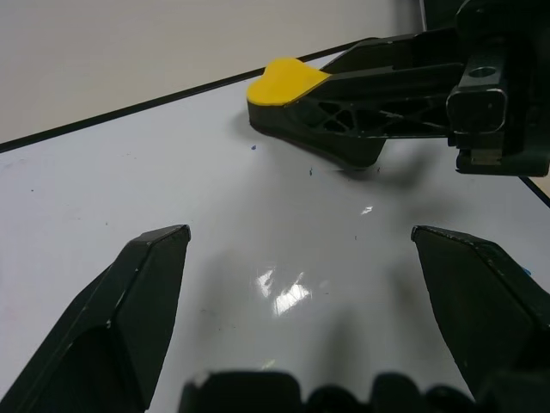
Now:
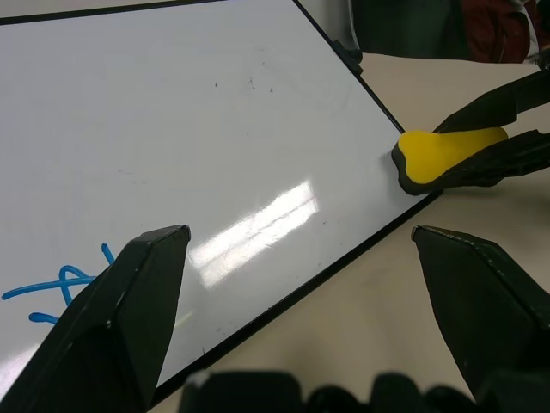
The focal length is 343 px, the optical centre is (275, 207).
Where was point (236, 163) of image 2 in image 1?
[355, 280]
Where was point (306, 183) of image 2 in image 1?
hidden
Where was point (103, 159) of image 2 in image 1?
[201, 289]
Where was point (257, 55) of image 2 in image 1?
hidden
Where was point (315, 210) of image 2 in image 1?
hidden
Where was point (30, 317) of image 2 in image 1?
out of view
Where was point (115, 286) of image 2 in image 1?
on the gripper
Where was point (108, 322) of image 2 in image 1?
on the gripper
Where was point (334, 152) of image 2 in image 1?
hidden
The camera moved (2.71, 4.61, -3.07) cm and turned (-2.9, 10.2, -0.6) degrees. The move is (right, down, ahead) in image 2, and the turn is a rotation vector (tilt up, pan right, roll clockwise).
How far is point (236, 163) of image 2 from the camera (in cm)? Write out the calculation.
In image 1: (355, 280)
Lens distortion: small
With the camera's turn undone = (355, 280) rotated by (2.9, -10.2, 0.6) degrees = (291, 261)
Shift in y = 261 − 163 = 98 px
Pixels from centre = 261 − 207 = 54 px
Depth = (focal length × move down − pixels from centre × move ahead) ÷ shift = (343 × 4.61 − 54 × (-3.07)) ÷ 98 = (1581.23 − (-165.78)) ÷ 98 = 1747.01 ÷ 98 = 17.8 cm
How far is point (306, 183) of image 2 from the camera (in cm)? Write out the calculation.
In image 1: hidden, so can't triangulate
Depth by eye ≈ 19.0 cm
